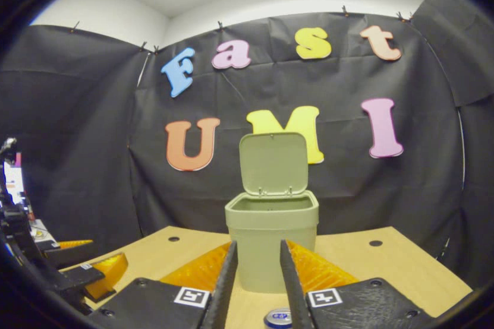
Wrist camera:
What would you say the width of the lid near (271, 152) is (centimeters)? approx. 19 centimeters
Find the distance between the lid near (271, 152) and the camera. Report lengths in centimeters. approx. 53 centimeters
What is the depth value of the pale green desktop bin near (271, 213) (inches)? approx. 14 inches
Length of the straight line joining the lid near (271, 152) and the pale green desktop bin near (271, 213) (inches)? approx. 9 inches
